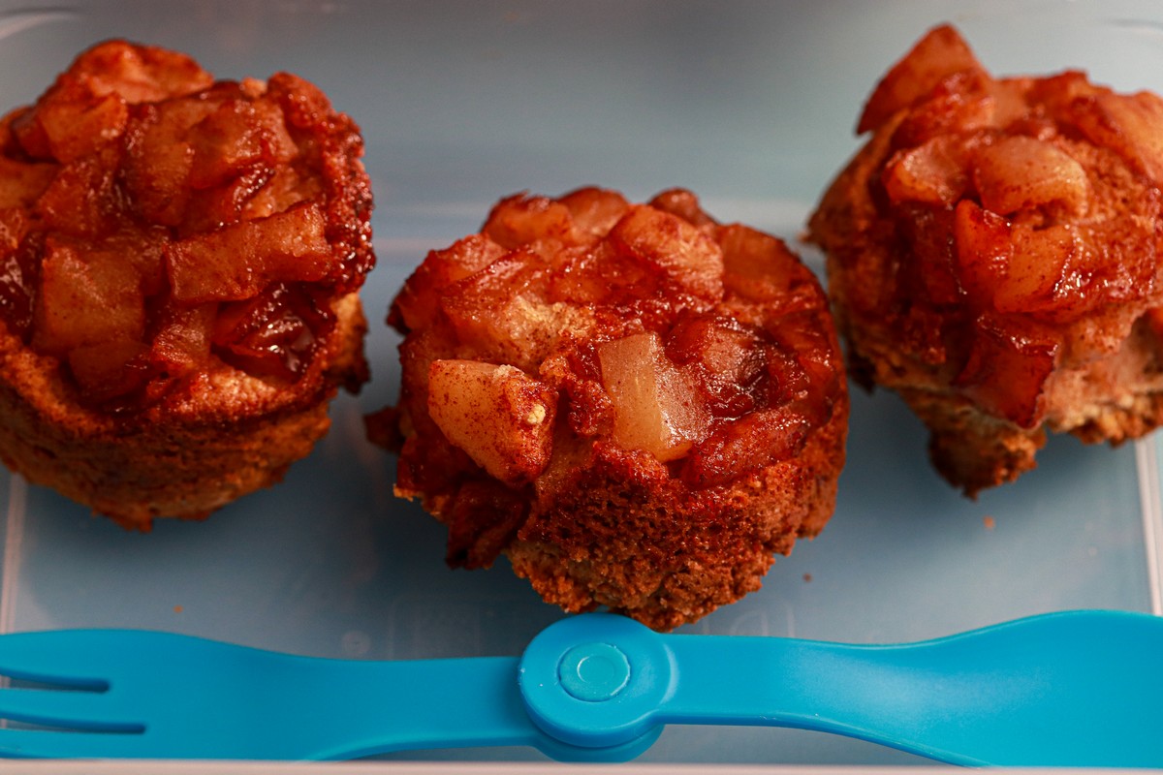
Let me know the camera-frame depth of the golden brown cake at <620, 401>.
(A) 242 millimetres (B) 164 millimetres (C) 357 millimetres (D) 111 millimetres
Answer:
(A) 242 millimetres
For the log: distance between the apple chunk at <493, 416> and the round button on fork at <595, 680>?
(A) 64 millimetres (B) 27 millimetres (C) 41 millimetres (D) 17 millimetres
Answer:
(C) 41 millimetres
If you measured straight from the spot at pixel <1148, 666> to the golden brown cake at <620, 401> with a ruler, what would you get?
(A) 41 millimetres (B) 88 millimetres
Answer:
(B) 88 millimetres
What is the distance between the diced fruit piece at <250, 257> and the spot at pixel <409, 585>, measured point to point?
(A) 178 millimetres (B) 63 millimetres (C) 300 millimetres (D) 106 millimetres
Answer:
(B) 63 millimetres
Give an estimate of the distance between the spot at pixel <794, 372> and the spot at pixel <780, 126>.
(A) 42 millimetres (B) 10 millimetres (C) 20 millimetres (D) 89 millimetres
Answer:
(D) 89 millimetres
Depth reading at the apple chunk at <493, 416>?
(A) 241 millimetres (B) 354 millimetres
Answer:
(A) 241 millimetres
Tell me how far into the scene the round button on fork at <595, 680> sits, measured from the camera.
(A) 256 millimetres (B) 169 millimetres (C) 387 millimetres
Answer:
(A) 256 millimetres
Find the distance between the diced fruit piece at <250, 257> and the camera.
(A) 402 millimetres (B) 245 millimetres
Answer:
(B) 245 millimetres
